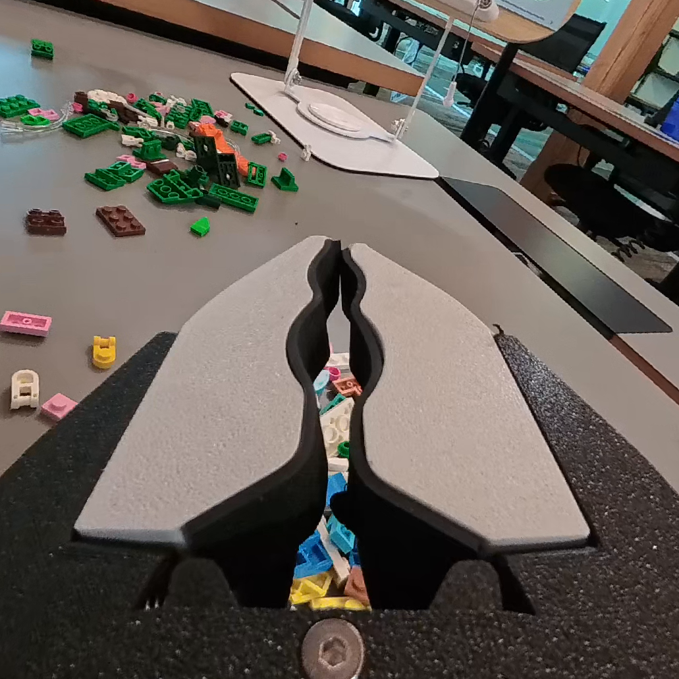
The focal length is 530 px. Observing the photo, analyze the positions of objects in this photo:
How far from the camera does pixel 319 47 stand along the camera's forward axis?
68.0cm

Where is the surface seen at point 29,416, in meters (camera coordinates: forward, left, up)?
(0.180, 0.103, -0.024)

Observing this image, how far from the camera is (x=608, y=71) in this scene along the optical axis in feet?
8.238

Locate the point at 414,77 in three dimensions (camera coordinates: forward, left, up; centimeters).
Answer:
(77.4, -11.6, 40.5)

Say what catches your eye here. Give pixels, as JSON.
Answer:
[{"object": "green scatter", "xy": [178, 154]}]

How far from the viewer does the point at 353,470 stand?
0.247ft

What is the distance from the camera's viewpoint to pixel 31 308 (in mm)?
215

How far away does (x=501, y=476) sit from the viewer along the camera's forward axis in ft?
0.238

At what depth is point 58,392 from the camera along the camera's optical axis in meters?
0.191

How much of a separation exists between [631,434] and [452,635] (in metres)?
0.299

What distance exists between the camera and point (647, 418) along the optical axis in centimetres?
32.8

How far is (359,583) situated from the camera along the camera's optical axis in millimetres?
171
